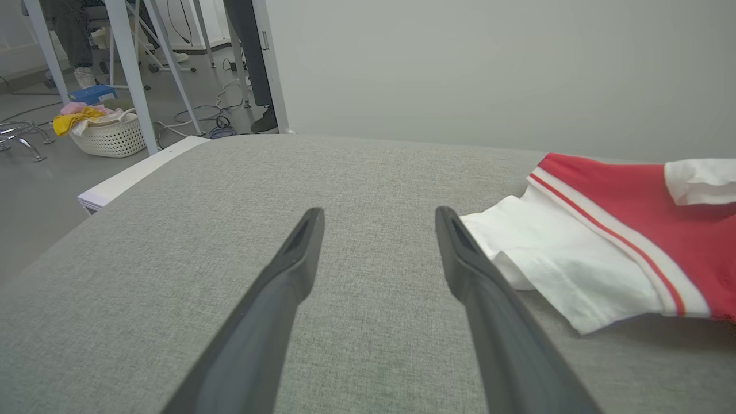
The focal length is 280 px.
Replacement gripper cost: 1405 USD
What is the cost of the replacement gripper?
The replacement gripper costs 1405 USD.
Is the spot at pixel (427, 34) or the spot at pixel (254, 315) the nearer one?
The spot at pixel (254, 315).
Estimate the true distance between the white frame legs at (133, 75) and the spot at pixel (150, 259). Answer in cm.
90.2 centimeters.
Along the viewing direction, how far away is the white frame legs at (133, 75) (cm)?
81.4 centimeters.
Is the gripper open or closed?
The gripper is open.
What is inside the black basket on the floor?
The basket is white, not black, and it holds yellow, pink and white cloth-like items.
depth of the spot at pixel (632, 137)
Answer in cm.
53.1 centimeters.
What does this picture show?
A two-fingered gripper reaches over a grey fabric-like surface with a red and white piece of cloth on the right, and a basket of items sits on the floor in the background.
